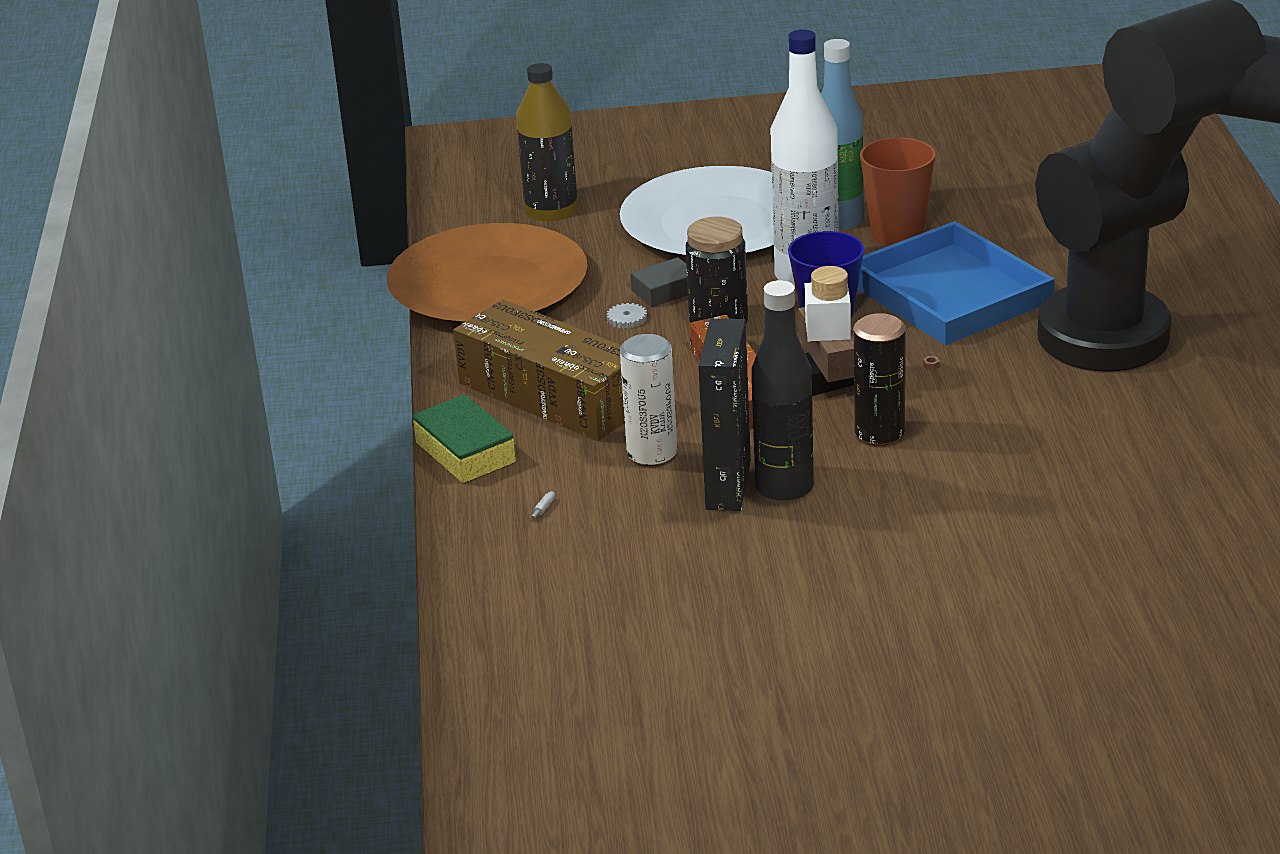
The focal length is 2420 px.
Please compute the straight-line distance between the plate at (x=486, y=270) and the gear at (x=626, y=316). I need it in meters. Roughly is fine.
0.2 m

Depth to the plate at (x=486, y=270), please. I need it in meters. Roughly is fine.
2.9 m

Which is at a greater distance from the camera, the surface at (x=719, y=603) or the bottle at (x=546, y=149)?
The bottle at (x=546, y=149)

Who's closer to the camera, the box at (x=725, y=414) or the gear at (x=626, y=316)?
The box

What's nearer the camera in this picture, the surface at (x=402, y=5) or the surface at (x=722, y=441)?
The surface at (x=722, y=441)

